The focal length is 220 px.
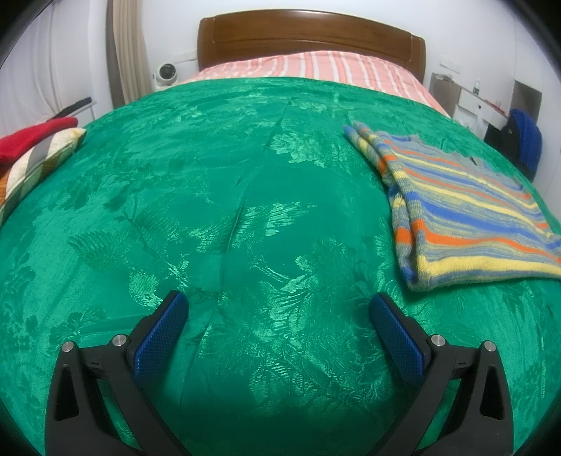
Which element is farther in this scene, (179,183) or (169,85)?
(169,85)

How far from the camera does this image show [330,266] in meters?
0.110

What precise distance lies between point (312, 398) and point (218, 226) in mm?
103

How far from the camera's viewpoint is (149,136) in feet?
0.791

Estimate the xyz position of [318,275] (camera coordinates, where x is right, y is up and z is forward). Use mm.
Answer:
(20, -21, 106)

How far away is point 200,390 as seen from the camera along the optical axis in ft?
0.219

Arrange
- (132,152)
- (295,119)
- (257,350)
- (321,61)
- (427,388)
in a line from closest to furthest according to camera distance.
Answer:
(427,388) → (257,350) → (132,152) → (295,119) → (321,61)

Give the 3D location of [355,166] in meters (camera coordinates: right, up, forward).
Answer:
(0.071, 0.061, 0.184)

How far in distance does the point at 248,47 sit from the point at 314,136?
1.652m

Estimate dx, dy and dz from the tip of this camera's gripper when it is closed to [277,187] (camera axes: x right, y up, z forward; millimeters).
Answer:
(0, 67, 23)

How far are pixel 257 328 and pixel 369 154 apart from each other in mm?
178

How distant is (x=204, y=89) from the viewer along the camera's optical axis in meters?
0.526

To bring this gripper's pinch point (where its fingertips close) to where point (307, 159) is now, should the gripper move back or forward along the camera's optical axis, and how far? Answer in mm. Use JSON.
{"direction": "forward", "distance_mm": 56}

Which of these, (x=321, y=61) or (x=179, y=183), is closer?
(x=179, y=183)

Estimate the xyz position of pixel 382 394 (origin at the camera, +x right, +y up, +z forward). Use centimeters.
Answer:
(4.5, -6.9, 6.5)

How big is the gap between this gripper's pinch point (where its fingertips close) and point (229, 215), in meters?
0.054

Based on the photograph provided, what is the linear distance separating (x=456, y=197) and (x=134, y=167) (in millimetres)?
325

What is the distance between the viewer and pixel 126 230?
0.123m

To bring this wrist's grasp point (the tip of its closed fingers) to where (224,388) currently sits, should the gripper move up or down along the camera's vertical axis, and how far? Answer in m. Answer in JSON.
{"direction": "down", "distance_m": 0.027}

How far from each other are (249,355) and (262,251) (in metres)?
0.054

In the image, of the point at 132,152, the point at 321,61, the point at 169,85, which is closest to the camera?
the point at 132,152

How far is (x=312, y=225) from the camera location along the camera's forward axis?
0.419ft

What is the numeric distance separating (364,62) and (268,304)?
1.562 meters

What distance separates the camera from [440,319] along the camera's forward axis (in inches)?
3.33

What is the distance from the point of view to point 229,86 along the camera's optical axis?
0.540m

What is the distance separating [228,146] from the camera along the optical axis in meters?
0.205

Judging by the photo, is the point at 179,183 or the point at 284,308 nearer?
the point at 284,308
